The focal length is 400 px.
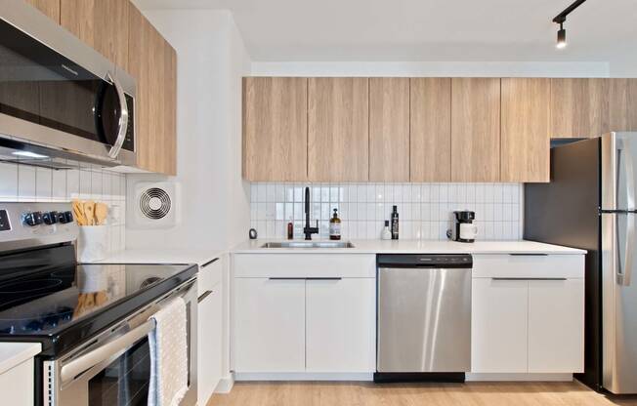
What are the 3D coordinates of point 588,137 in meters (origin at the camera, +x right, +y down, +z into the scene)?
(1.97, -0.48, 2.92)

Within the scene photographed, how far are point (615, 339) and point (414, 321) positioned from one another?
1.20m

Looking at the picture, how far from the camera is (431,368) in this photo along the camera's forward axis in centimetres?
255

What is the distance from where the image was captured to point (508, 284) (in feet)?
8.50

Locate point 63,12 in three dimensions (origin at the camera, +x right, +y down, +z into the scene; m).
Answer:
(-0.88, -0.65, 1.37)

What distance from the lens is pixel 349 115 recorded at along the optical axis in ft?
9.56

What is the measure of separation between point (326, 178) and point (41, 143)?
6.39 feet

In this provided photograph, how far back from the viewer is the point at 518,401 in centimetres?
242

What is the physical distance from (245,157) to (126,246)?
3.23 feet

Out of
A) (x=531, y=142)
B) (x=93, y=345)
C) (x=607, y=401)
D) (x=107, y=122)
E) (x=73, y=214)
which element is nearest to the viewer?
(x=93, y=345)

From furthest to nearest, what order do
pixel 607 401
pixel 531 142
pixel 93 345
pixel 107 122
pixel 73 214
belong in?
pixel 531 142
pixel 607 401
pixel 73 214
pixel 107 122
pixel 93 345

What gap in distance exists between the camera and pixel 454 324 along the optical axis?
8.38ft

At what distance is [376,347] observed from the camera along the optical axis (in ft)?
8.45

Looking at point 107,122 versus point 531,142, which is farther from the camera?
point 531,142

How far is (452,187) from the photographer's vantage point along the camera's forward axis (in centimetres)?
330

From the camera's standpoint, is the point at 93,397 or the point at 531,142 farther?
the point at 531,142

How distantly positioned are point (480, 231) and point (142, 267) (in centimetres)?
262

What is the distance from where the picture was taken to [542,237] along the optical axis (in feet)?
9.98

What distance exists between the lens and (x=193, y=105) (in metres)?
2.48

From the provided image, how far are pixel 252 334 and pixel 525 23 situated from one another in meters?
2.69

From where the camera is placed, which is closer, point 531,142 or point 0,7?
point 0,7

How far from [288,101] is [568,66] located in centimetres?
235

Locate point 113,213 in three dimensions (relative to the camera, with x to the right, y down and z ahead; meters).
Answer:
(-1.18, 0.06, 2.29)
